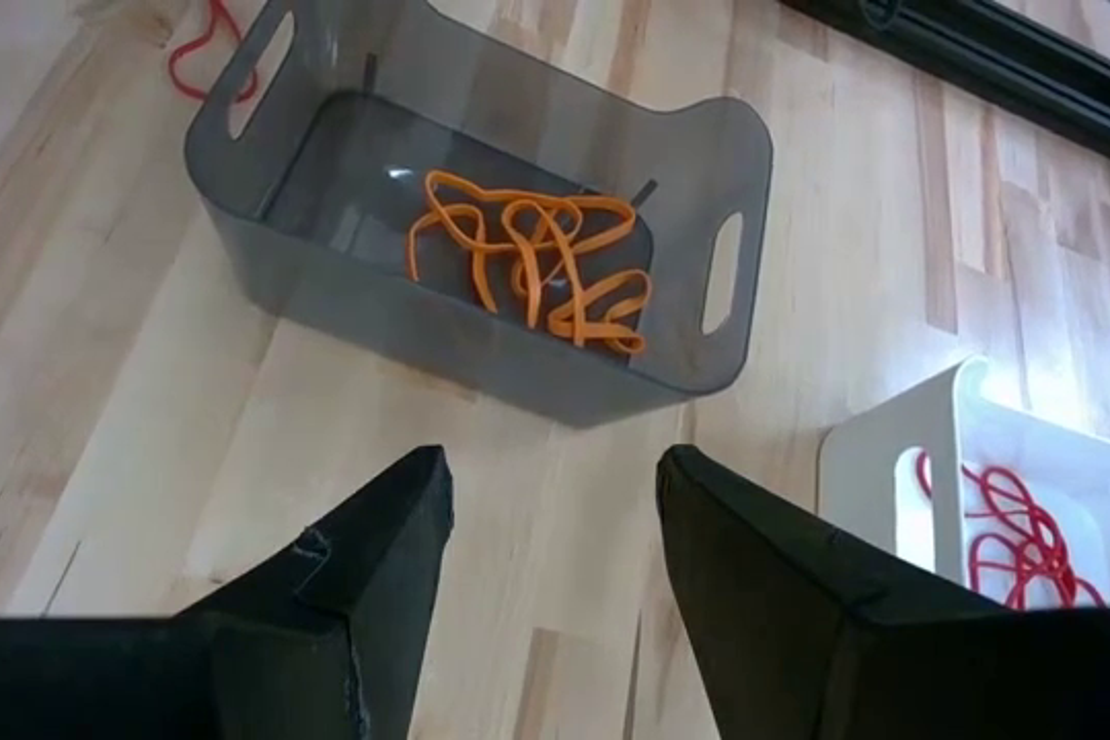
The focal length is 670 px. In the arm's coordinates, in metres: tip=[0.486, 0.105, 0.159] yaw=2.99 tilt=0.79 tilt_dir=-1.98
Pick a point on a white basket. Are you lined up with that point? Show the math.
White basket: pixel (1090, 479)
Spot straight below the gripper: (421, 576)
Offset right in the picture ≈ 0.338 m
Offset up in the picture ≈ 0.056 m
Picture right, in the arm's axes = (cos(yaw), sin(yaw)) = (cos(2.99), sin(2.99)) = (-0.989, 0.151)
Picture up, in the arm's axes = (-sin(yaw), cos(yaw)) = (-0.151, -0.989)
Move = offset right × picture right + offset up × picture up = 0.338 × (-0.989, 0.151) + 0.056 × (-0.151, -0.989) = (-0.343, -0.004) m
Target = tip + move = (0.486, 0.105) + (-0.343, -0.004) = (0.143, 0.101) m
Distance to move = √((-0.343)² + (-0.004)²) = 0.343 m
Lined up (within 0.02 m)? 0.343 ≥ 0.02, so no
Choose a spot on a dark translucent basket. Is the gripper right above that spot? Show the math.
Dark translucent basket: pixel (401, 99)
Spot straight below the gripper: (421, 576)
Offset right in the picture ≈ -0.024 m
Offset up in the picture ≈ 0.215 m
Picture right, in the arm's axes = (cos(yaw), sin(yaw)) = (cos(2.99), sin(2.99)) = (-0.989, 0.151)
Picture up, in the arm's axes = (-sin(yaw), cos(yaw)) = (-0.151, -0.989)
Move = offset right × picture right + offset up × picture up = -0.024 × (-0.989, 0.151) + 0.215 × (-0.151, -0.989) = (-0.009, -0.216) m
Target = tip + move = (0.486, 0.105) + (-0.009, -0.216) = (0.477, -0.111) m
Distance to move = √((-0.009)² + (-0.216)²) = 0.216 m
Lined up (within 0.02 m)? 0.216 ≥ 0.02, so no
